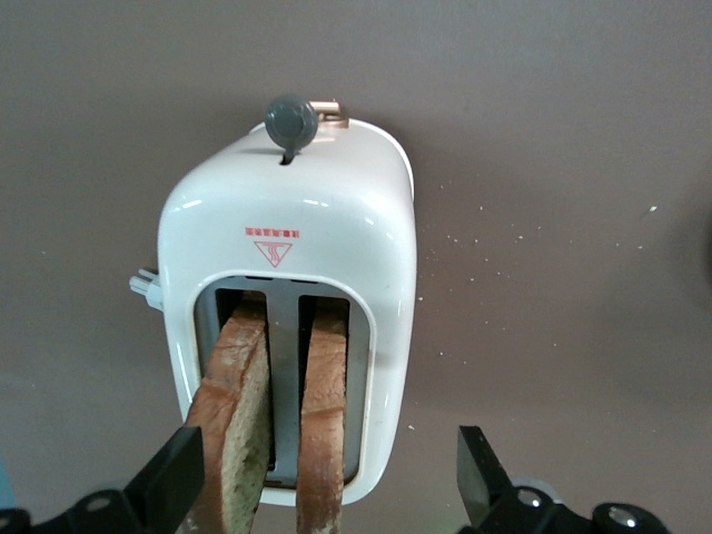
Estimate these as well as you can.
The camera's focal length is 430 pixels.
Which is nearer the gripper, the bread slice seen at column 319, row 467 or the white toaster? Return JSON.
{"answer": "bread slice"}

